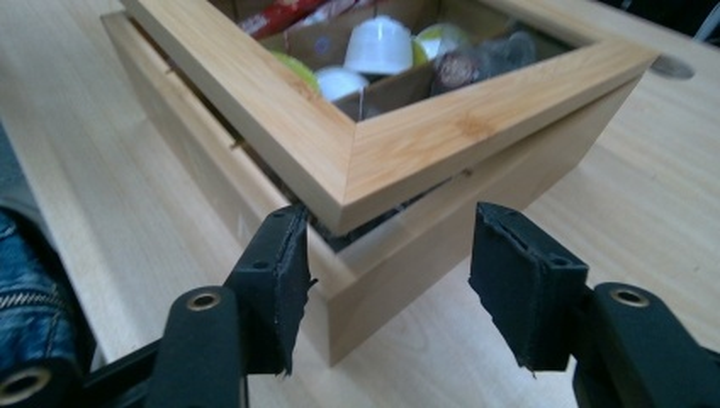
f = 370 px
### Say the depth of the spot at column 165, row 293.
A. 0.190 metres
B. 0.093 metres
A

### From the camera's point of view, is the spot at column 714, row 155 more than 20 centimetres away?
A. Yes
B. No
A

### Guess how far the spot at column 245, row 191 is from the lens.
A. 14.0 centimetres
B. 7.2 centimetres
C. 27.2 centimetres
A

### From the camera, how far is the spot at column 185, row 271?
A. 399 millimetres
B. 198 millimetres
B

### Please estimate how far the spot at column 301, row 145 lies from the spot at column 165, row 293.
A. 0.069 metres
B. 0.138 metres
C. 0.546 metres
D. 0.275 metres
B

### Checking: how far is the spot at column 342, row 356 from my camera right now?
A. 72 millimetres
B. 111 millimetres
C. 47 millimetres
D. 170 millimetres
D

